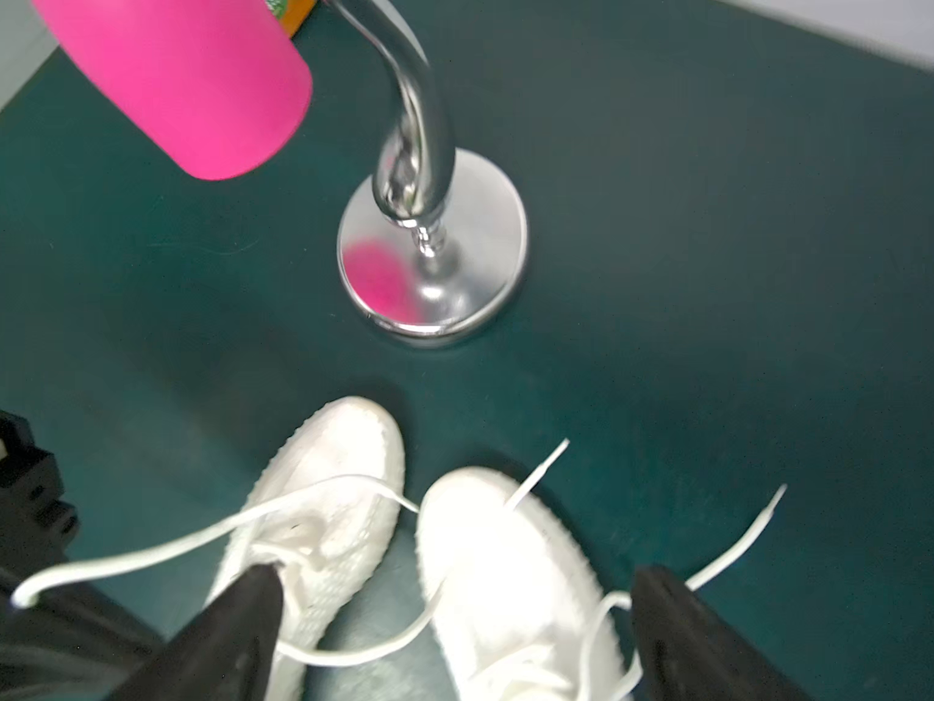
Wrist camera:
Input: if the hand moves 40 centimeters straight ahead, does it still fall short of the chrome stand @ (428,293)
(yes/no)
Output: no
Input: The chrome stand, left of the hand or right of it?
Output: left
